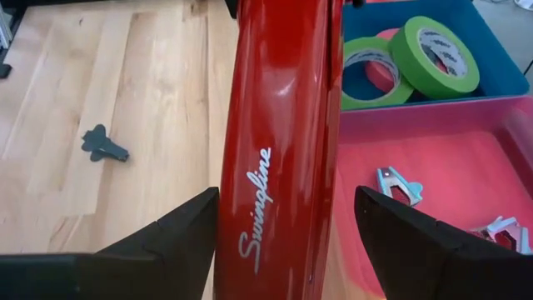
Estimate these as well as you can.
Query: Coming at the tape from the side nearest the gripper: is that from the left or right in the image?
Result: left
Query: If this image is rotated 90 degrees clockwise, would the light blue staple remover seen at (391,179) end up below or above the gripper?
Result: below
